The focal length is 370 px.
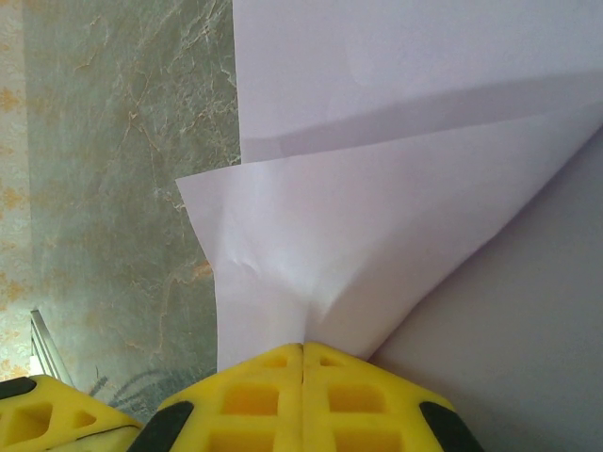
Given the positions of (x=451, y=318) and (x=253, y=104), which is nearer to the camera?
(x=451, y=318)

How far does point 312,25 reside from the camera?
0.093 m

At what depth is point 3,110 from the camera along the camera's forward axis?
518 mm

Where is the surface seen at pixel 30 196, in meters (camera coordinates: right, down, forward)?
(-0.397, -0.038, 0.527)

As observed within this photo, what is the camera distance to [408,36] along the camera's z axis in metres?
0.074

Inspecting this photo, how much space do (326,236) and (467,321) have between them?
0.119ft

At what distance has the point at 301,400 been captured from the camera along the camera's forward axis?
0.065 metres

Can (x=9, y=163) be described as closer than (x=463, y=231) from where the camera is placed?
No

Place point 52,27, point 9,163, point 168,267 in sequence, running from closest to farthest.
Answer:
point 168,267, point 52,27, point 9,163

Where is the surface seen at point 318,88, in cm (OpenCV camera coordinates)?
(0.3, -3.4, 9.3)

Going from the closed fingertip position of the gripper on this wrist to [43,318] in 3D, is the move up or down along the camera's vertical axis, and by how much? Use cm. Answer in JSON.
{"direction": "down", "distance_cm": 9.4}

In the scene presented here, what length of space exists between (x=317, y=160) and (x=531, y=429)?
68 mm

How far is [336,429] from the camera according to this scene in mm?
58

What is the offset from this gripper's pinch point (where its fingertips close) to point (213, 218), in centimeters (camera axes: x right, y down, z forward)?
(-3.1, -3.7, 3.0)

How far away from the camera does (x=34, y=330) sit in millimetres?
549

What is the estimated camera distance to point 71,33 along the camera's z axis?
293mm

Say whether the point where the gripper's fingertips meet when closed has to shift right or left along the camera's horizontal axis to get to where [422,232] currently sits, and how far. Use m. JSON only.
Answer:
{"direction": "right", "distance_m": 0.023}

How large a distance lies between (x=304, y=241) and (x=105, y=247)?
203 millimetres

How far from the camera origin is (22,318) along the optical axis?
0.572 m

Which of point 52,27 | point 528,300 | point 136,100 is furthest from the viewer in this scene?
point 52,27

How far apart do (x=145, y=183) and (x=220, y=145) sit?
75 millimetres

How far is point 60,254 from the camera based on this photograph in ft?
1.218

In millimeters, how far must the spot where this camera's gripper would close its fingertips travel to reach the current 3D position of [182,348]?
90

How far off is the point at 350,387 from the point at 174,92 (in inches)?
5.38

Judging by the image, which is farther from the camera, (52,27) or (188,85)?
(52,27)

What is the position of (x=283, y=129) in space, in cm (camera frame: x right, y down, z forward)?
(-0.6, -2.6, 10.3)

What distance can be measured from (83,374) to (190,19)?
1.028 feet
